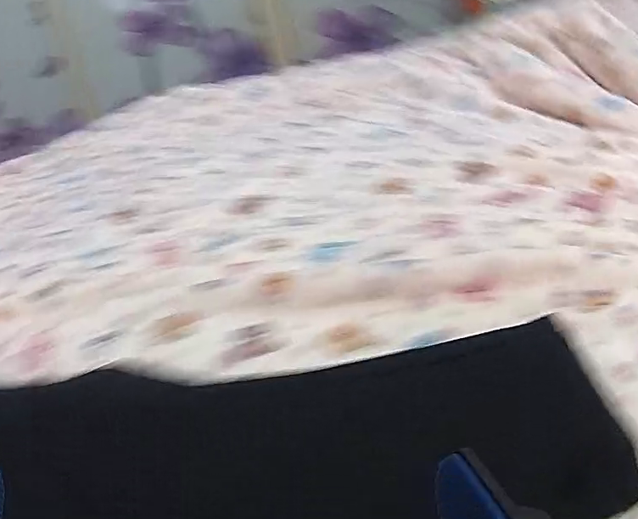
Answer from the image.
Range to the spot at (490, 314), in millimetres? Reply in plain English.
Seen from the camera, the spot at (490, 314) lies at a depth of 320 mm.
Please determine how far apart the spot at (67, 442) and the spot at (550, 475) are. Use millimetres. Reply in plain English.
Measured point to point, the spot at (67, 442) and the spot at (550, 475) are 265 mm apart.
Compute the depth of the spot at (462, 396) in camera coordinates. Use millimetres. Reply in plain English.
The camera is separated from the spot at (462, 396) by 259 mm.
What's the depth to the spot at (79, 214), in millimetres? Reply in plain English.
The distance between the lens and the spot at (79, 214) is 678 mm.
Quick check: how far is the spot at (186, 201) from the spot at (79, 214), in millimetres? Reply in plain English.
The direct distance between the spot at (186, 201) and the spot at (79, 214) works out to 196 mm.
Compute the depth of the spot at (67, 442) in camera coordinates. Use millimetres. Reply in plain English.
The spot at (67, 442) is at a depth of 272 mm.
